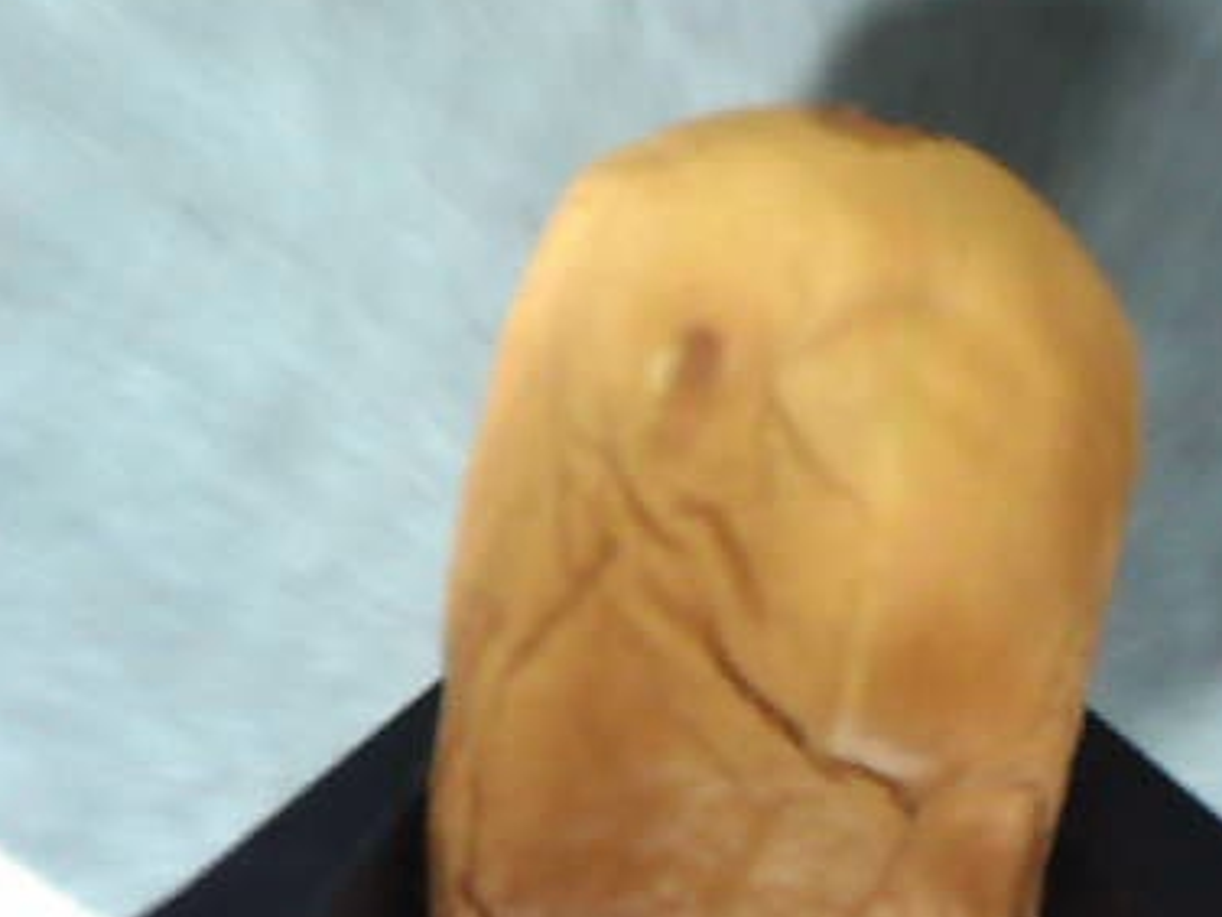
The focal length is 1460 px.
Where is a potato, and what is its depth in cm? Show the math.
Pixel: (778, 603)
Edges: (449, 594), (1079, 725)
Apparent size = √((1079 - 449)² + (725 - 594)²) = 643 px
Real size ≈ 4.3 cm
Distance = focal length × real size / apparent size = 1460 × 4.3 / 643 = 9.8 cm
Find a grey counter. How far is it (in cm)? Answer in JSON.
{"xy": [50, 79], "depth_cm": 17.0}
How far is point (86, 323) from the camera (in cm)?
18.0
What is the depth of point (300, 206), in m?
0.17
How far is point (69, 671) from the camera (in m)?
0.20
